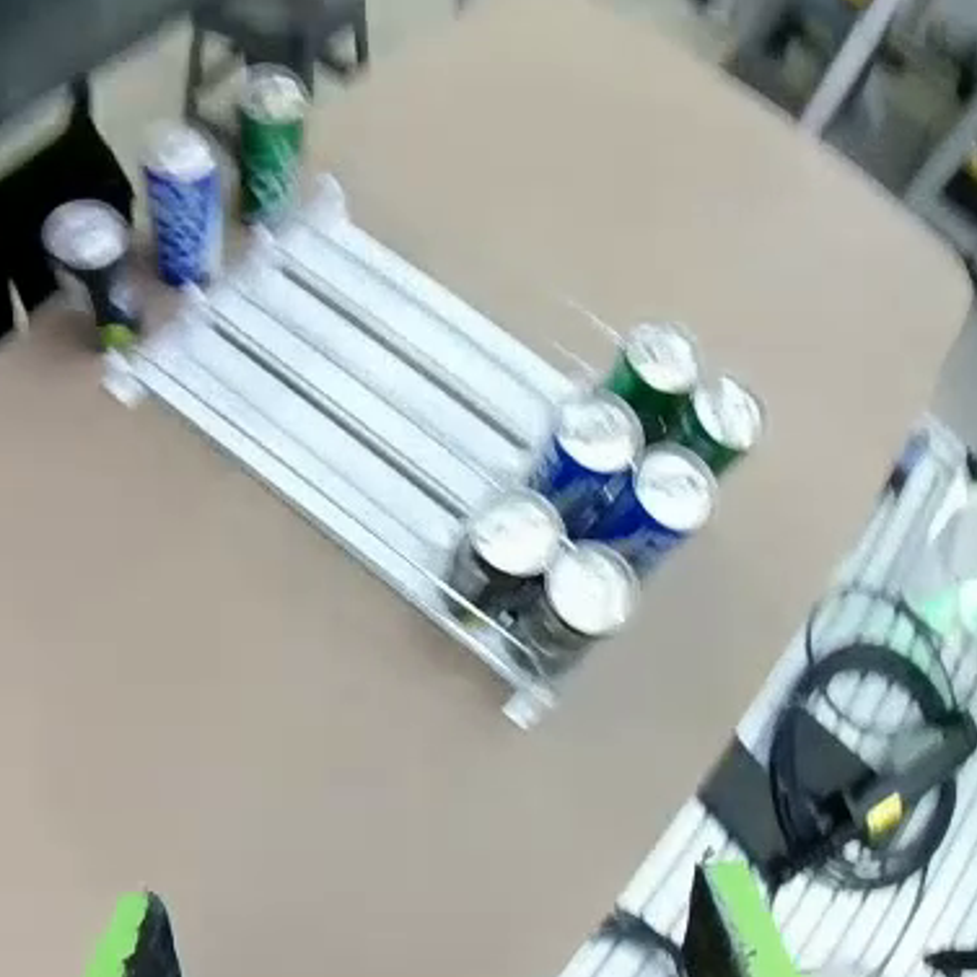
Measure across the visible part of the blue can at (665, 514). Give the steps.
True size: about 4.4 cm
Edge pixels: (629, 484), (689, 533)
Size in pixels = sqrt((689 - 629)^2 + (533 - 484)^2) = 77 px
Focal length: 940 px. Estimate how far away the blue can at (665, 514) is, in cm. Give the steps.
Distance = focal length * true size / size in pixels = 940 * 4.4 / 77 = 53.7 cm
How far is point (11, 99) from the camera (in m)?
0.555
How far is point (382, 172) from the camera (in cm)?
73.3
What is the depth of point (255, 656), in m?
0.604
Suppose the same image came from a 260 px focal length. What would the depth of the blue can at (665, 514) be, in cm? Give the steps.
Distance = focal length * true size / size in pixels = 260 * 4.4 / 77 = 14.9 cm
